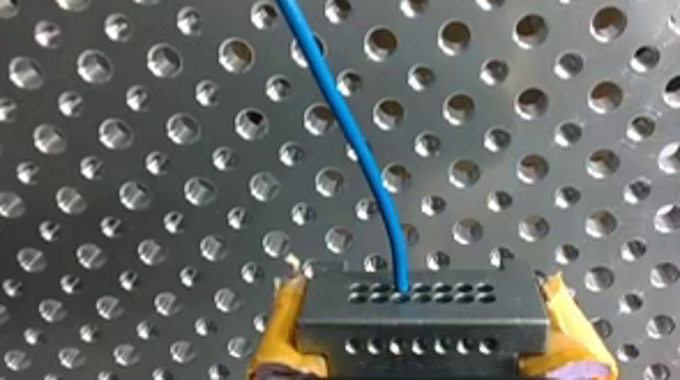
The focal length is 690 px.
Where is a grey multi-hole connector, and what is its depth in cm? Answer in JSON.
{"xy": [450, 330], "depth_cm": 11.3}
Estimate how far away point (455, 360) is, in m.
0.115
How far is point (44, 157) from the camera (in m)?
0.208
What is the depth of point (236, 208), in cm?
21.4
